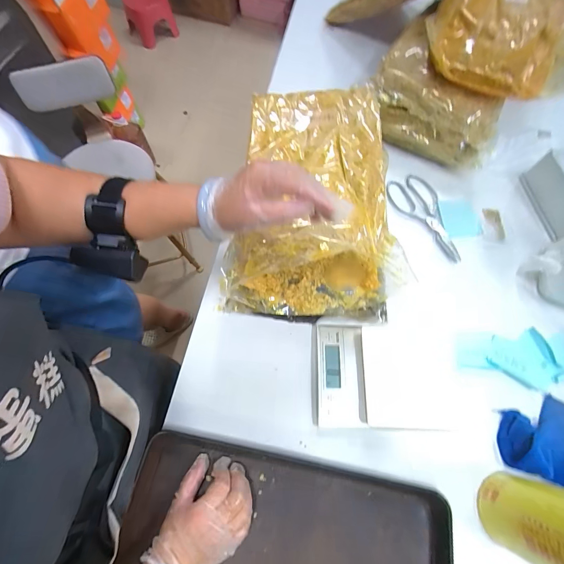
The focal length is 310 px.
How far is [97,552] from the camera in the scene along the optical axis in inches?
11.41

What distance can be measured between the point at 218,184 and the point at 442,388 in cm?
44.4

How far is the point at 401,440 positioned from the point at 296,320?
0.231 meters

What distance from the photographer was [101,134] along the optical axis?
3.872 ft

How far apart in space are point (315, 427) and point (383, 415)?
0.346 feet

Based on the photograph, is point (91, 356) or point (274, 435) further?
point (274, 435)

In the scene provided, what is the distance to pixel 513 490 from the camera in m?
0.382

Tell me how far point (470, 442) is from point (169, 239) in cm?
118.1

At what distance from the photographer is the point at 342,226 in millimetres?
423

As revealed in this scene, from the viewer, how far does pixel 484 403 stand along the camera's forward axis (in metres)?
0.471

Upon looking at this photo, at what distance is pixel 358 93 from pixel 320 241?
0.320 metres

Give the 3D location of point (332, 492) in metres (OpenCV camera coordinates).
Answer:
(0.068, 0.286, 0.417)

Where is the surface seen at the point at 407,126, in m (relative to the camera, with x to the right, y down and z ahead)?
(0.249, -0.310, 0.611)

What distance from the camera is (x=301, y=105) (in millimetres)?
544

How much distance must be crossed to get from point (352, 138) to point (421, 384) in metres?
0.403

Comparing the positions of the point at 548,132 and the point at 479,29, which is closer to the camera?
the point at 479,29

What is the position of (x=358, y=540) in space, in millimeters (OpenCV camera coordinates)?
(98, 332, 395)

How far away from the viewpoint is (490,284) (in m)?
0.527

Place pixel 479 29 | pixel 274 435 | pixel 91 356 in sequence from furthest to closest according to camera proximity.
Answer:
1. pixel 479 29
2. pixel 274 435
3. pixel 91 356

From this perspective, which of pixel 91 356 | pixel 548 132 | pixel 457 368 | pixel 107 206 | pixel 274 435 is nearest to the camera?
pixel 107 206

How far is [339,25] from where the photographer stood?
2.659ft

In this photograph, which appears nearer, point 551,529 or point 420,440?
point 551,529

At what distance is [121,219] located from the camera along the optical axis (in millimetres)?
315
